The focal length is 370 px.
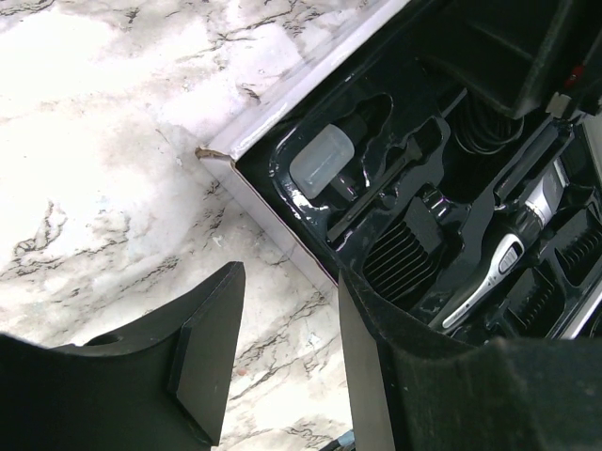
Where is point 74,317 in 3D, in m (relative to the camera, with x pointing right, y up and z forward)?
(-0.111, -0.042, 0.177)

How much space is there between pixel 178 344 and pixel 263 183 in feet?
0.288

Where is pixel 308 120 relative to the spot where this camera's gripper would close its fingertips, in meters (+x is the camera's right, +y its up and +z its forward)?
(0.008, 0.066, 0.009)

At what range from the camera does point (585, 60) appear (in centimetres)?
13.3

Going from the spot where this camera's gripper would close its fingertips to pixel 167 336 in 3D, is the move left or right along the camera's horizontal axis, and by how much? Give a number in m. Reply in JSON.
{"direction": "left", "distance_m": 0.021}

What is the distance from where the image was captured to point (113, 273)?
18.1 cm

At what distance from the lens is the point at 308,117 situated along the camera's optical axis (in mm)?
158

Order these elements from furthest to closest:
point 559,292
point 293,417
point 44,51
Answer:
point 559,292
point 293,417
point 44,51

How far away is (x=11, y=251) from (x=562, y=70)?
0.241 m

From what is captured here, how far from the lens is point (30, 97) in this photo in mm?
154

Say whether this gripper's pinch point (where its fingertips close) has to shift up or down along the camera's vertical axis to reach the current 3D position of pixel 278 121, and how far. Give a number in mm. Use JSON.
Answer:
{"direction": "up", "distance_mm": 64}

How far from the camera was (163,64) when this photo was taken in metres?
0.174

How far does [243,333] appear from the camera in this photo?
0.717 ft

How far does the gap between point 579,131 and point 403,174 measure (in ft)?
0.511

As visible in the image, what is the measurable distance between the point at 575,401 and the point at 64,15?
0.204 metres

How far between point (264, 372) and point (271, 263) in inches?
2.79

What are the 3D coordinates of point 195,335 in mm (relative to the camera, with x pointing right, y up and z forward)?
(-26, -25, 87)

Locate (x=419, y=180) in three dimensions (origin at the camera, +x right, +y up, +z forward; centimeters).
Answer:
(6.2, 2.6, 19.6)

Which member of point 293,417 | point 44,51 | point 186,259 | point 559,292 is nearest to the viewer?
point 44,51

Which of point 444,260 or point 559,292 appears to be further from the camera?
point 559,292

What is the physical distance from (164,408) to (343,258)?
4.58 inches

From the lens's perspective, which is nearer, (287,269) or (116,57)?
(116,57)

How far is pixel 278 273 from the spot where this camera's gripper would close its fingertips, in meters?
0.074

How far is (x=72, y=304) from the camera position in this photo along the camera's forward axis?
0.575 feet

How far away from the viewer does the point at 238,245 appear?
0.680 feet

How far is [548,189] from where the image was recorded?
250 millimetres

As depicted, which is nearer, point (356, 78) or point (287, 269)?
point (356, 78)
